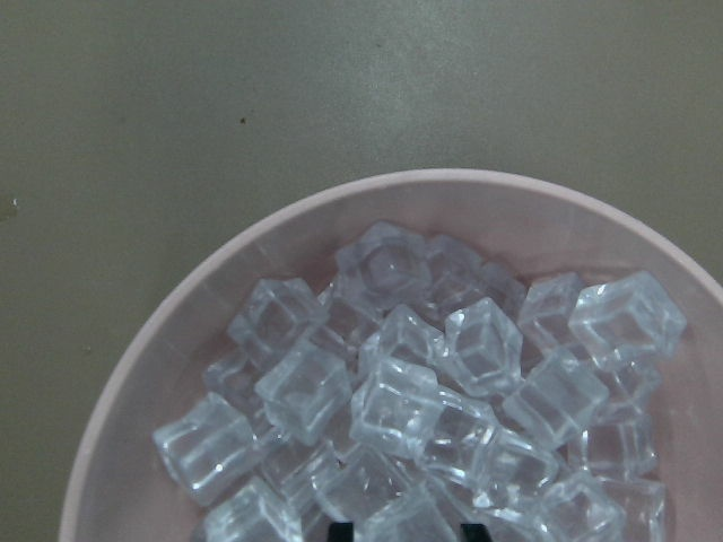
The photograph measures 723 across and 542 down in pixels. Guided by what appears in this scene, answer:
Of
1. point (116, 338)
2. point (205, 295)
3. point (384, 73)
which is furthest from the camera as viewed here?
point (384, 73)

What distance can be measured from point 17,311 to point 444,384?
0.610 ft

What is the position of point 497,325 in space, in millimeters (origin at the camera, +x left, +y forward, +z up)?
(-46, 180, -19)

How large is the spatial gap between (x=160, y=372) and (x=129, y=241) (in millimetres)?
105

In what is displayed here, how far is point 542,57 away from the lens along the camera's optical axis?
0.255 m

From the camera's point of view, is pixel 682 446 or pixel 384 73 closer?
pixel 682 446

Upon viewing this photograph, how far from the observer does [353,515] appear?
168mm

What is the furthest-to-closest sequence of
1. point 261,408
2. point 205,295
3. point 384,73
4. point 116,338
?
point 384,73, point 116,338, point 261,408, point 205,295

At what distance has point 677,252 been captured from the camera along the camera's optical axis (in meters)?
0.146

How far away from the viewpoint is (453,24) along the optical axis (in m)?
0.254

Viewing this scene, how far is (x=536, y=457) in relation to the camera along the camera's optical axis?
17.5cm

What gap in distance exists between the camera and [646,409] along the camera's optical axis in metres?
0.184

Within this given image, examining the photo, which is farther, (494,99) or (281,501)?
(494,99)

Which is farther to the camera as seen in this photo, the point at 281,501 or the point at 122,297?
the point at 122,297

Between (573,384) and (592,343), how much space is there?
16 mm

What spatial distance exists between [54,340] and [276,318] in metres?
0.118

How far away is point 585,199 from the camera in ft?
0.478

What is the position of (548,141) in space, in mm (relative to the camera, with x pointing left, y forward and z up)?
(-89, 250, 61)

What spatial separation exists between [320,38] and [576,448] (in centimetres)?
20.8

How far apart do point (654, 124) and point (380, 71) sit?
136 millimetres

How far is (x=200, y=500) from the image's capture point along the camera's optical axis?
6.27 inches

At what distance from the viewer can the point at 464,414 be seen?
17.4cm

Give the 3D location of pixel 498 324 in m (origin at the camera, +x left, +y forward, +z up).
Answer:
(-0.047, 0.180, -0.019)
